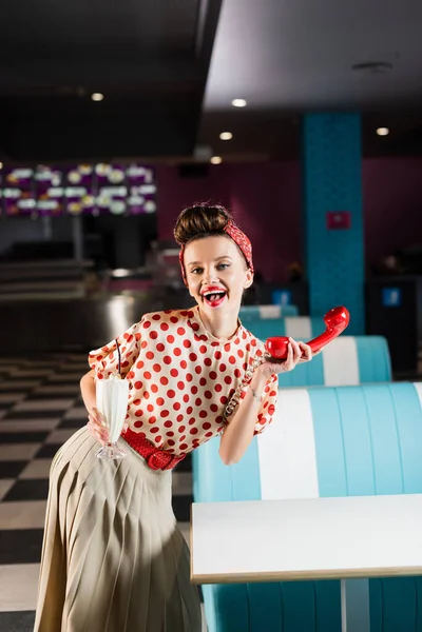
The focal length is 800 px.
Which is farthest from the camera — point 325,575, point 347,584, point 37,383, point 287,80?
point 37,383

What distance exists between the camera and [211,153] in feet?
34.3

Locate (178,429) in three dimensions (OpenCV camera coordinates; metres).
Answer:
(-0.06, 0.22, 1.57)

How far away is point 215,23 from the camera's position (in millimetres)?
4902

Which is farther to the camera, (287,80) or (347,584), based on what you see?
(287,80)

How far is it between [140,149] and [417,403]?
335 inches

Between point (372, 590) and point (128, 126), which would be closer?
point (372, 590)

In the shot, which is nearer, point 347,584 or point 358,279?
point 347,584

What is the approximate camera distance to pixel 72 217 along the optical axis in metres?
11.3

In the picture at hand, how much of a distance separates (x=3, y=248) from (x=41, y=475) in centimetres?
724

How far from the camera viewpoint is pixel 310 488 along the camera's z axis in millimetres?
2205

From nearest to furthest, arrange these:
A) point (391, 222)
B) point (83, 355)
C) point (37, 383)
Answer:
1. point (37, 383)
2. point (83, 355)
3. point (391, 222)

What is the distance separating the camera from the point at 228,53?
196 inches

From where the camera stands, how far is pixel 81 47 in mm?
6801

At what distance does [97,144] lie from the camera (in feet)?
33.5

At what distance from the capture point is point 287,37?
4633 mm

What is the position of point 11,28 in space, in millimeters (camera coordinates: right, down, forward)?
(-1537, -2210, 6133)

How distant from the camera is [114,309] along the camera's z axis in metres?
9.71

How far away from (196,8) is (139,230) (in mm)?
6186

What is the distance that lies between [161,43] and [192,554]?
6063 millimetres

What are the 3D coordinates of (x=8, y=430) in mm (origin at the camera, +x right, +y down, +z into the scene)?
(-1420, 805, 5609)

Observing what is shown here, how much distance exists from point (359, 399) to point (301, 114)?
5.66m

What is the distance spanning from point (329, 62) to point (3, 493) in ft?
11.3
